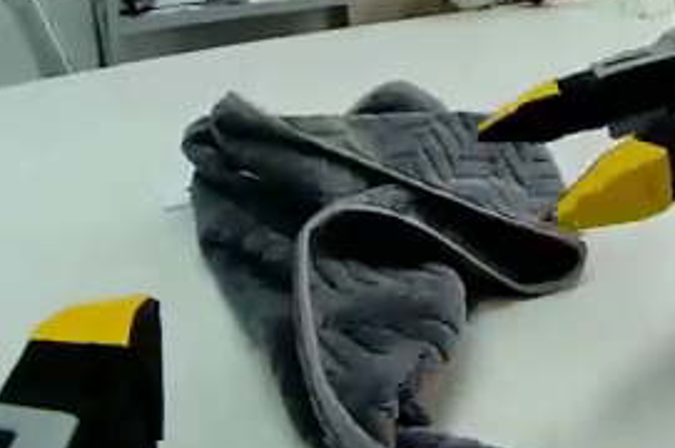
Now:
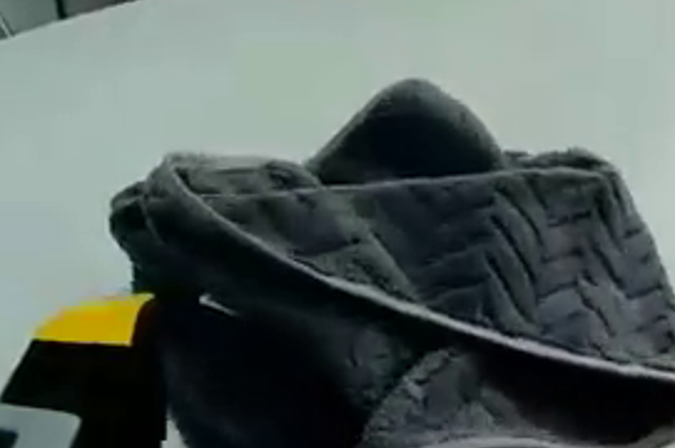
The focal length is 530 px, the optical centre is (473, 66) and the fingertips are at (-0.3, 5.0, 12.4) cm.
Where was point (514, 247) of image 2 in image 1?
[442, 145]
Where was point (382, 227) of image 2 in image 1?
[359, 132]
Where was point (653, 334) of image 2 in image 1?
[542, 215]
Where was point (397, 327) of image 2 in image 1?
[359, 171]
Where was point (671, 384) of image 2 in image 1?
[551, 239]
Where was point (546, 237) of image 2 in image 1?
[467, 145]
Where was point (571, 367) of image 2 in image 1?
[474, 212]
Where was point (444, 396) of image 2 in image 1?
[382, 203]
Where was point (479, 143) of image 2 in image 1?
[436, 109]
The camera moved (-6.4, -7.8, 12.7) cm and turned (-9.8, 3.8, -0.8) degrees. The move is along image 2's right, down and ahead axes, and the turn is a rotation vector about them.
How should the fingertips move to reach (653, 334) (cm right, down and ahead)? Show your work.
In image 1: (542, 215)
Lens distortion: too large to triangulate
Depth by eye ≈ 20.2 cm
Right of the camera ≈ 8.0 cm
Down from the camera ≈ 11.8 cm
From the fingertips = (right, down, depth) - fingertips = (8.0, 11.8, 20.2) - (-0.3, 5.0, 12.4) = (8.3, 6.8, 7.8) cm
Between the fingers? no
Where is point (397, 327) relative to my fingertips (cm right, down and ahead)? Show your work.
In image 1: (359, 171)
Lens distortion: too large to triangulate
Depth by eye ≈ 17.0 cm
Right of the camera ≈ -2.7 cm
Down from the camera ≈ 9.2 cm
From the fingertips = (right, down, depth) - fingertips = (-2.7, 9.2, 17.0) - (-0.3, 5.0, 12.4) = (-2.4, 4.2, 4.6) cm
Between the fingers? no
